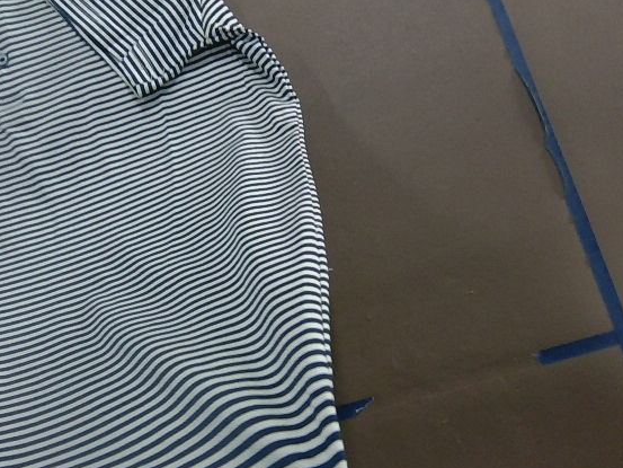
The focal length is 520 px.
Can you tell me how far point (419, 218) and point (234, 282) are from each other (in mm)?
142

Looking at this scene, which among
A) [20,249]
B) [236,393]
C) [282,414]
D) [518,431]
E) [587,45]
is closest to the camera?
[282,414]

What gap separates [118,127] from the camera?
414mm

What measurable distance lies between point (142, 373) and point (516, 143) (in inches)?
12.43

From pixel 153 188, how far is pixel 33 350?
0.511 ft

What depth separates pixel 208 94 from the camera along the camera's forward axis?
0.41 metres

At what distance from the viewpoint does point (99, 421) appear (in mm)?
368

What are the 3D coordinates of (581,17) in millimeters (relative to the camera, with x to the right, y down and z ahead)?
(201, -161, 387)

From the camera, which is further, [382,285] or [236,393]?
[382,285]

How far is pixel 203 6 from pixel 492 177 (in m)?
0.26

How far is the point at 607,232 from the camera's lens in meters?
0.36

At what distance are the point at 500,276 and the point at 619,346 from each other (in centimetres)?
8.7

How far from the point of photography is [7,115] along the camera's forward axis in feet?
1.41

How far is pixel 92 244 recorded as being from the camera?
0.41m

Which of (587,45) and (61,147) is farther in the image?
(61,147)

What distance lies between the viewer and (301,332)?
1.006ft

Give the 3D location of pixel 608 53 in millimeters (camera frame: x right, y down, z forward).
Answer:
(216, -131, 380)

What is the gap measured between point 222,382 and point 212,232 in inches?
4.44

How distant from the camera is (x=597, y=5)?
1.269 feet

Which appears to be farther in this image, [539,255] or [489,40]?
[489,40]

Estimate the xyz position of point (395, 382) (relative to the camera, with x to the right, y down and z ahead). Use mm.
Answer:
(59, 105, 369)

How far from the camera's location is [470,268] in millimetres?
373

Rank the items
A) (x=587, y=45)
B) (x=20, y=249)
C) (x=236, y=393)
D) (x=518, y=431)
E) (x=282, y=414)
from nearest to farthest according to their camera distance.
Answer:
1. (x=282, y=414)
2. (x=236, y=393)
3. (x=518, y=431)
4. (x=587, y=45)
5. (x=20, y=249)
